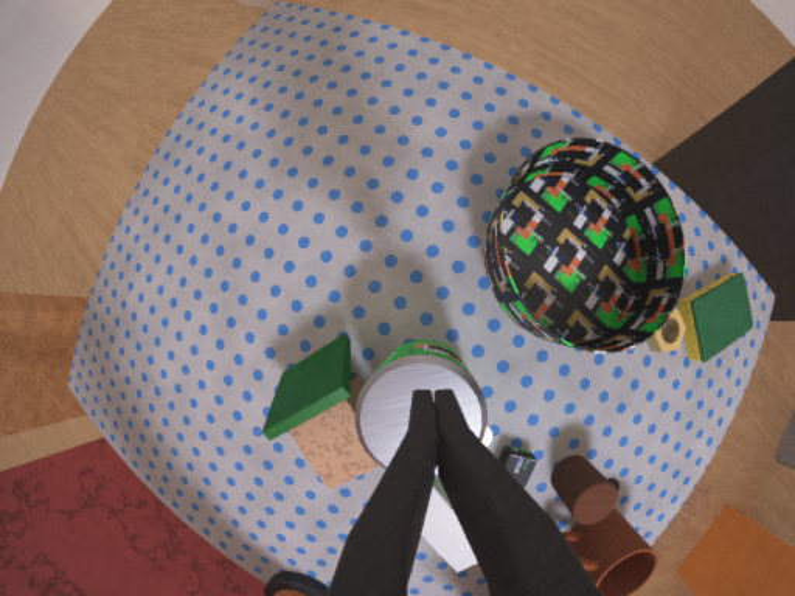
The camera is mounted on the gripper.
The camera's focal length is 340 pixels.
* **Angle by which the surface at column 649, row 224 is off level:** 89°
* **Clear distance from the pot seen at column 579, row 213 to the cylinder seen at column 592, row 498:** 4.2 inches
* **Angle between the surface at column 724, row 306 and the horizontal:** 0°
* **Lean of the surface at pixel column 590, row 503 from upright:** 90°
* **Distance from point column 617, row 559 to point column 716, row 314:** 9.7 inches
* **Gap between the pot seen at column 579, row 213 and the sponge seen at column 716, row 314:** 2.4 inches
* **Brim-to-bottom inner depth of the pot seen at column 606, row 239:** 2.8 inches
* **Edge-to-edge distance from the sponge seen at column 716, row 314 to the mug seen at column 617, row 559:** 6.8 inches
